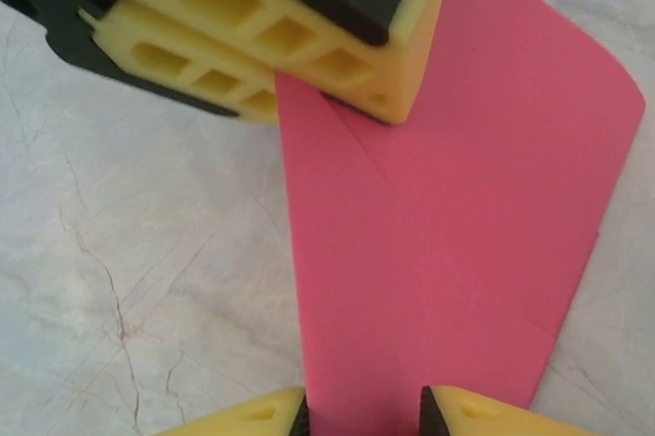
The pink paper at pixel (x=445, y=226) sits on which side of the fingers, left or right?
Right

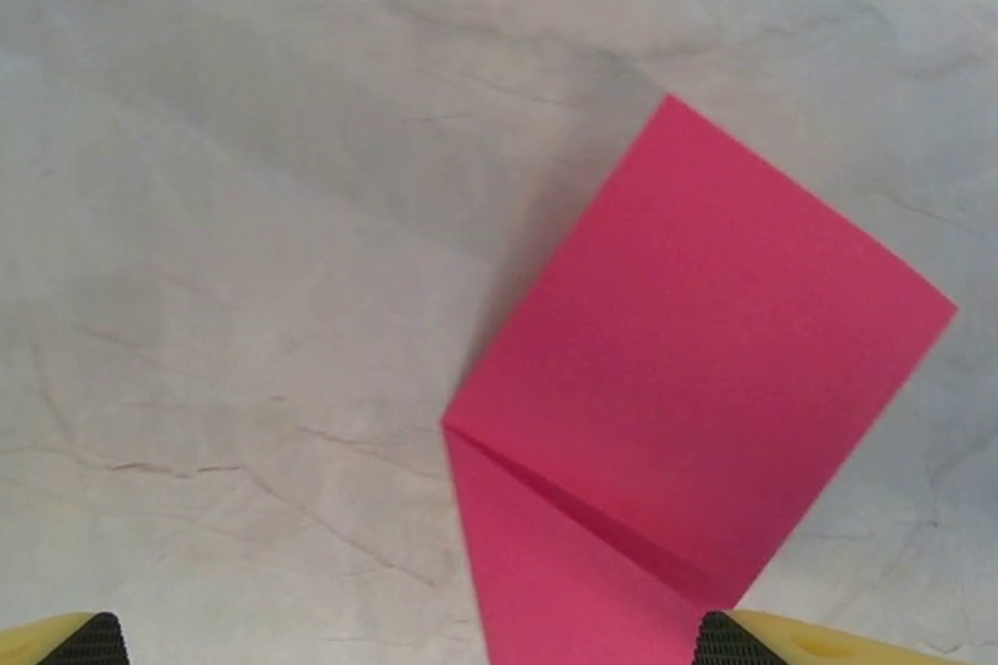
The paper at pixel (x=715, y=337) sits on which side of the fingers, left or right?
Right

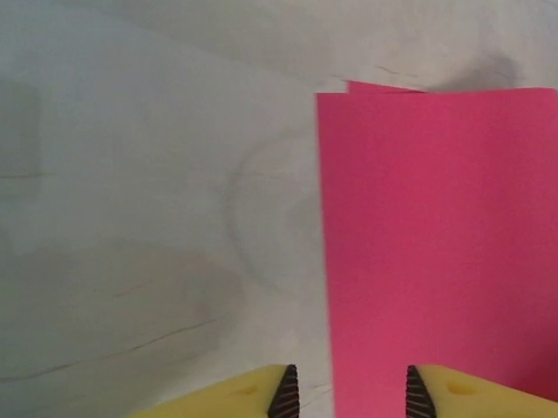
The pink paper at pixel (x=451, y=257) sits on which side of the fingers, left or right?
Right

